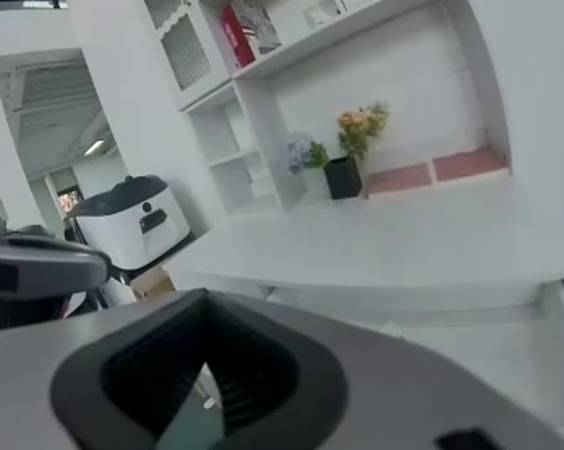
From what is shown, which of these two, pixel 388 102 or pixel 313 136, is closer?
pixel 388 102

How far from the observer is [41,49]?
3.117ft

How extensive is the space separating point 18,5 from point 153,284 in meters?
2.700

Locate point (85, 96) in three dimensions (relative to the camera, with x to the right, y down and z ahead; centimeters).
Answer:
(-255.0, -166.2, 223.5)

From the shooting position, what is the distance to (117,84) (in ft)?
4.083

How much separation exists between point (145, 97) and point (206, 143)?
2.376 ft

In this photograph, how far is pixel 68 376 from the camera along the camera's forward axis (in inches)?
1.67

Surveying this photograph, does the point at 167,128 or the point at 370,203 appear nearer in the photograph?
the point at 370,203

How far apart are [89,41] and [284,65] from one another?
168.2cm

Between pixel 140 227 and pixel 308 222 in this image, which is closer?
pixel 308 222

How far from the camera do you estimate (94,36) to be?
3.588 ft

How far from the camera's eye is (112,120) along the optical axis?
1463 millimetres

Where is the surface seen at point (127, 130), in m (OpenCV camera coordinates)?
(-1.101, -0.669, 1.431)

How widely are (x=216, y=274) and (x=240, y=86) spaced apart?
612 mm

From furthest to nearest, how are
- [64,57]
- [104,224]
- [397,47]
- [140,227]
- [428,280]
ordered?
[64,57] > [140,227] > [104,224] > [397,47] > [428,280]

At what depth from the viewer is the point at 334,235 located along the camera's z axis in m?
0.653

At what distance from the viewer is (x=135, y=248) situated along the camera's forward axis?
1020 millimetres

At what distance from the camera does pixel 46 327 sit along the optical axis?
5.6 cm

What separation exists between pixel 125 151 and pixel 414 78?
1.863m

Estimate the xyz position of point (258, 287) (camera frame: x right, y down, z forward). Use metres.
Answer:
(-0.053, 0.150, 0.593)

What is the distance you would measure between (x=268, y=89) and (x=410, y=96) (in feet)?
1.719

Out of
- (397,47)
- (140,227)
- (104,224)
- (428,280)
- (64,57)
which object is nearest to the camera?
(428,280)

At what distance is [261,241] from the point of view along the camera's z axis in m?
0.746
